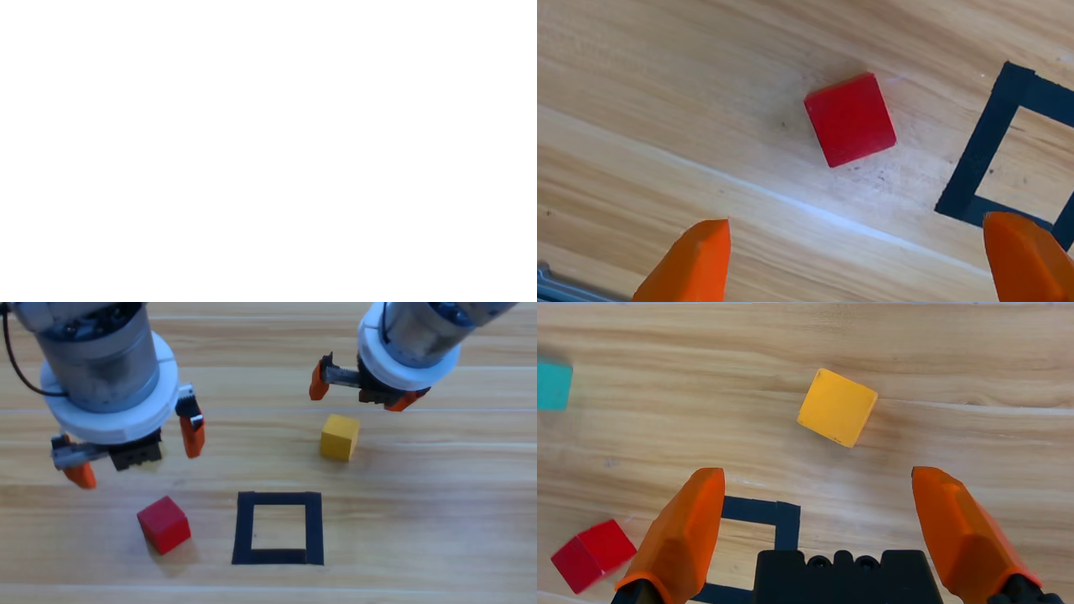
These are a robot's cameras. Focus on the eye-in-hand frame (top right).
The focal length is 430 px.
In reality, the red cube at (849,119) is 0.04 meters wide.
Seen from the camera, the red cube at (849,119) lies at a depth of 0.23 meters.
Seen from the camera, the black tape rectangle at (983,138) lies at a depth of 0.27 meters.
